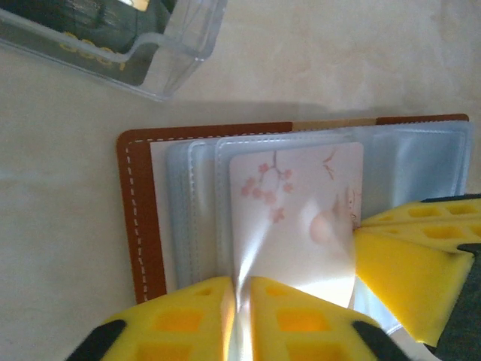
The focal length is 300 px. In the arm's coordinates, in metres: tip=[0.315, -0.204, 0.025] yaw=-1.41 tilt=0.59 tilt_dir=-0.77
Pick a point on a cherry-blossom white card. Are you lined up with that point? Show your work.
Cherry-blossom white card: pixel (296, 197)
Going straight down, the gripper lands at: (238, 290)
Error right in the image ~ 0.020 m
Error up in the image ~ 0.029 m
Image right, in the arm's axes = (cos(yaw), sin(yaw)) = (cos(-1.41), sin(-1.41)) = (0.160, -0.987)
Image up, in the arm's axes = (-sin(yaw), cos(yaw)) = (0.987, 0.160)
Move = error right * image right + error up * image up = 0.020 * (0.160, -0.987) + 0.029 * (0.987, 0.160) = (0.032, -0.015) m
Goal = tip + move = (0.315, -0.204) + (0.032, -0.015) = (0.347, -0.219) m
Distance to move = sqrt(0.032**2 + (-0.015)**2) = 0.035 m
Lined up (within 0.02 m)? 0.035 >= 0.02, so no
